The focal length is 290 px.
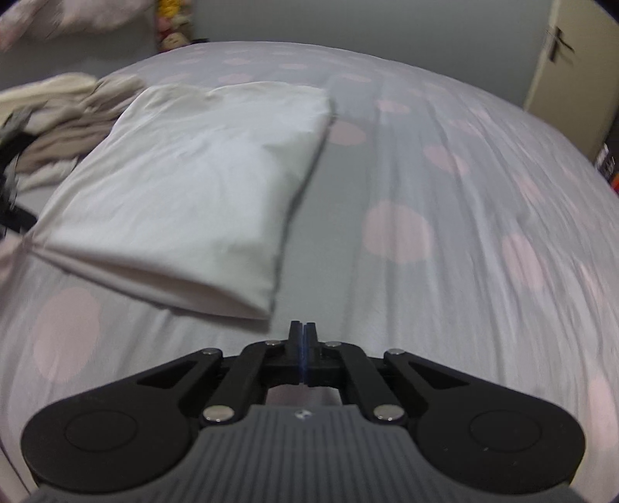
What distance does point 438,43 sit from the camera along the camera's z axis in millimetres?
1181

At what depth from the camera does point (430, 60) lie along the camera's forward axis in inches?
49.98

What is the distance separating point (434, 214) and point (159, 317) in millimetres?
224

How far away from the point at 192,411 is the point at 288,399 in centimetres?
6.6

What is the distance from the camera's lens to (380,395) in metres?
0.06

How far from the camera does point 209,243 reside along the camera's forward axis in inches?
6.36

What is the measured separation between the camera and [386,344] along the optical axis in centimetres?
15.1

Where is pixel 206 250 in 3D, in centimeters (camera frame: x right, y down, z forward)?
(-5.7, -0.6, 15.8)

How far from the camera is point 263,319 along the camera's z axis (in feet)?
0.51

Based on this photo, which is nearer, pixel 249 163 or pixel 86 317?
pixel 86 317

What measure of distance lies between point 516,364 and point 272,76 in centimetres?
59.2

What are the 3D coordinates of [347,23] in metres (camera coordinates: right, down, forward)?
(0.230, -1.378, 1.247)

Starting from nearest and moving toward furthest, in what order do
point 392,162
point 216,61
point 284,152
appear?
point 284,152
point 392,162
point 216,61

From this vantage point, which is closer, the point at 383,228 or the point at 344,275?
the point at 344,275

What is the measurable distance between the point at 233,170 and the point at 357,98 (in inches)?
12.49

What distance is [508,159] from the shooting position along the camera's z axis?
359mm

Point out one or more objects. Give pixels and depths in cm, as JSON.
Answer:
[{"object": "grey bedspread", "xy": [445, 163], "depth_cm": 30.0}]

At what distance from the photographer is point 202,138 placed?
250 millimetres
